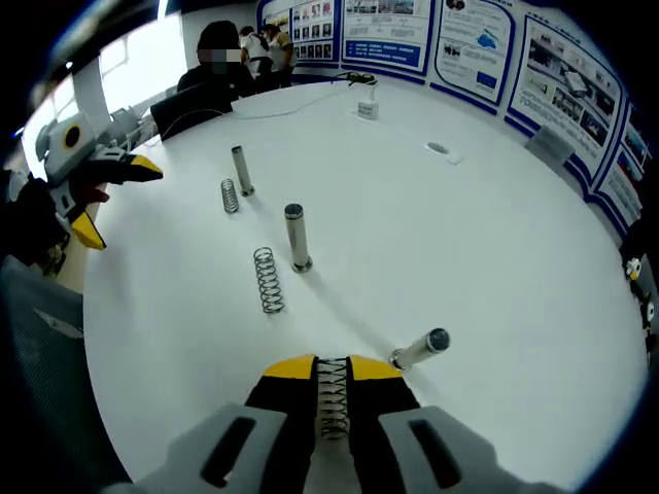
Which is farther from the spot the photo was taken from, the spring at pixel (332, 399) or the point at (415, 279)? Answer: point at (415, 279)
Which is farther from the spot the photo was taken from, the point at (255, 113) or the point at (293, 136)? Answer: point at (255, 113)
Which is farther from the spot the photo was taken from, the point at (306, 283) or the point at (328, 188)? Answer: point at (328, 188)
